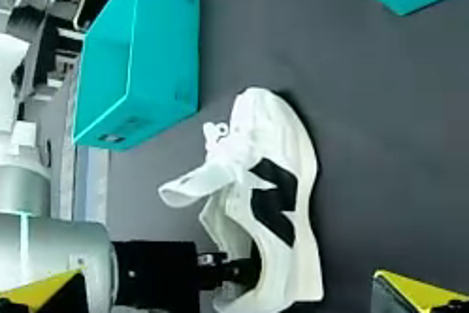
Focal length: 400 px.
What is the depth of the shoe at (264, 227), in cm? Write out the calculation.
Real span ≈ 23.7 cm
Opposite edges: (214, 124), (300, 300)
Span in the image = √((300 − 214)² + (300 − 124)²) = 196 px
Distance from the camera = focal length × real span / span in the image = 400 × 23.7 / 196 = 48.4 cm
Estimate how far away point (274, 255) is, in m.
0.409
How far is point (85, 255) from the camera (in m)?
0.297
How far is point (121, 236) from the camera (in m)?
0.936
